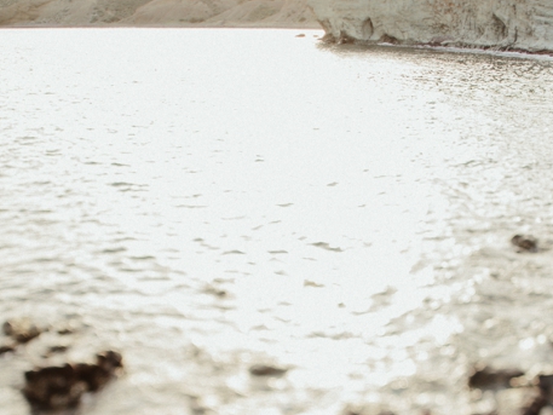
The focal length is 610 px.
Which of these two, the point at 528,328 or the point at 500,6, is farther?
the point at 500,6

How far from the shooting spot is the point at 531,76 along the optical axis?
29995 mm

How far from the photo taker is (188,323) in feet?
22.7

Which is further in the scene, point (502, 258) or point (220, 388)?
point (502, 258)

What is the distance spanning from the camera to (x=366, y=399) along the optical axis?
206 inches

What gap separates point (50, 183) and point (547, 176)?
32.4ft

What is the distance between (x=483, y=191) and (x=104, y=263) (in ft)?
20.9

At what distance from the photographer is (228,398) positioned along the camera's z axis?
5518 mm

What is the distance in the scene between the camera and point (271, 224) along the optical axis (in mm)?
9925

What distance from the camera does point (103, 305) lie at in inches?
294

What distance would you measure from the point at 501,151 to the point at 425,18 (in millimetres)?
48740

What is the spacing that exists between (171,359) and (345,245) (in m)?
3.40

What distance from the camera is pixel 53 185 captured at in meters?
12.8

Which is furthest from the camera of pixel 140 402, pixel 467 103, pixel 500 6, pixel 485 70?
pixel 500 6

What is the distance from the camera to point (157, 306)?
24.1 feet

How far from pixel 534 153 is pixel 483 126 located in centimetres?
396

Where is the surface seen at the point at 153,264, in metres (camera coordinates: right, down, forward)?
(-1.60, 0.74, 8.60)

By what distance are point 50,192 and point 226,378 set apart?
7.73m

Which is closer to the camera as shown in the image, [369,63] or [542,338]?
[542,338]

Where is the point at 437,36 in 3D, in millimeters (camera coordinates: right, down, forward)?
(15948, -16940, 58405)

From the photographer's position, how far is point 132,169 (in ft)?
45.9

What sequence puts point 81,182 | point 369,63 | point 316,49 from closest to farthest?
point 81,182
point 369,63
point 316,49

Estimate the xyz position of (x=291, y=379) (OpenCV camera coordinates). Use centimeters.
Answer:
(16, 153, 569)
